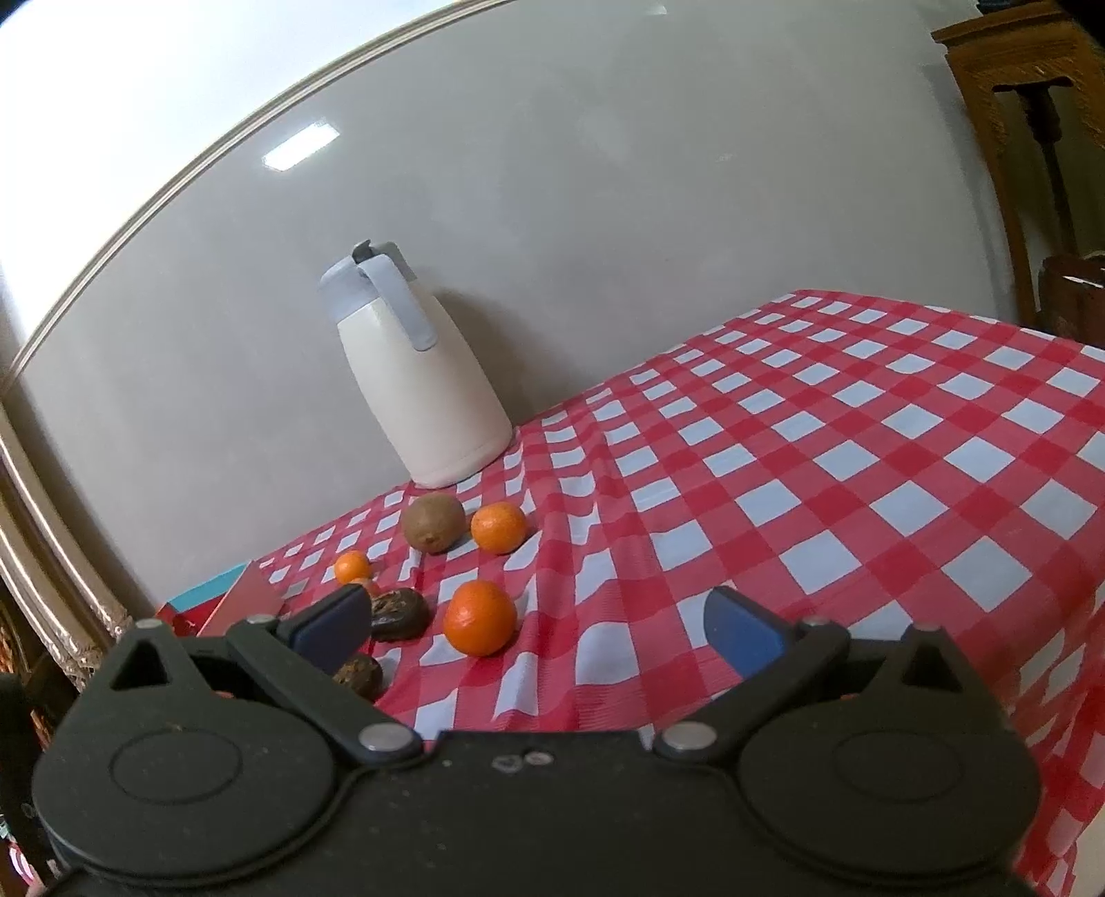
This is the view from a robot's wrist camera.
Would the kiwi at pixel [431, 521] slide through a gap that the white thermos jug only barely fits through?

Yes.

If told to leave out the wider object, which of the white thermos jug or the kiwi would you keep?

The kiwi.

